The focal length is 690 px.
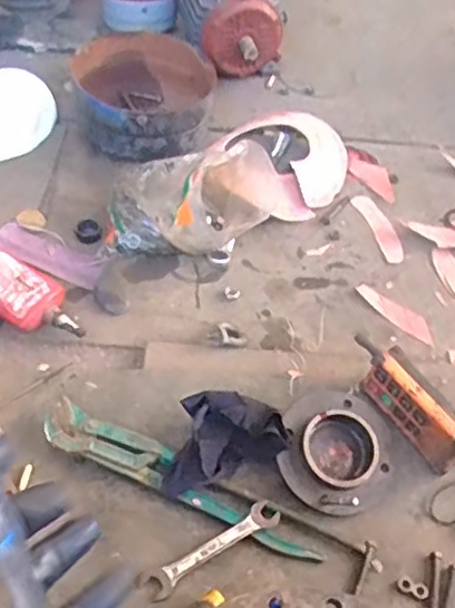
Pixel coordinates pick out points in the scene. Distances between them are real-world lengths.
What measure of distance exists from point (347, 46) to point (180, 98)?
0.453m

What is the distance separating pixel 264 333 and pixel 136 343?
0.188 m

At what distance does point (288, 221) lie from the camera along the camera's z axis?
115.3 cm

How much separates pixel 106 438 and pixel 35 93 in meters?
0.752

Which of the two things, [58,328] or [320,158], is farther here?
[320,158]

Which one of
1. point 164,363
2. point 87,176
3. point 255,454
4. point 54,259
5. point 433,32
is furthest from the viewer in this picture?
point 433,32

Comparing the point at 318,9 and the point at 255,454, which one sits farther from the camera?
the point at 318,9

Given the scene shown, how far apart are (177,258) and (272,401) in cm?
30.6

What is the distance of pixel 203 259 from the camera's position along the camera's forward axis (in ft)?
3.570

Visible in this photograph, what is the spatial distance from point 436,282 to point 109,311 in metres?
0.507

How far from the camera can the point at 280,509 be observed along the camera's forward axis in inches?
31.88

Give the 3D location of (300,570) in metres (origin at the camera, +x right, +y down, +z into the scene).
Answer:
(0.083, 0.302, 0.771)

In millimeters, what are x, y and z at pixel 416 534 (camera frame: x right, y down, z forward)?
(223, 273, 811)

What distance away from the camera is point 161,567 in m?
0.761

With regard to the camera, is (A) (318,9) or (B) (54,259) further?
(A) (318,9)

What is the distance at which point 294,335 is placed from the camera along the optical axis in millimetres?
1019

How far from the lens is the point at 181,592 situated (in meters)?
0.754

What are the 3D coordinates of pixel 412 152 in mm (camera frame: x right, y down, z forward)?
(338, -277, 1306)

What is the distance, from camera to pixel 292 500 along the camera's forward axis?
817mm

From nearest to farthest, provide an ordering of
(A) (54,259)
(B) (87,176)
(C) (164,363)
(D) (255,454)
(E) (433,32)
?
1. (D) (255,454)
2. (C) (164,363)
3. (A) (54,259)
4. (B) (87,176)
5. (E) (433,32)

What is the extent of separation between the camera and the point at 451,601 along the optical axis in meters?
0.766

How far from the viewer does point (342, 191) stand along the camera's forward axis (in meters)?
1.214

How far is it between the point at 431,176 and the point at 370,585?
0.757m
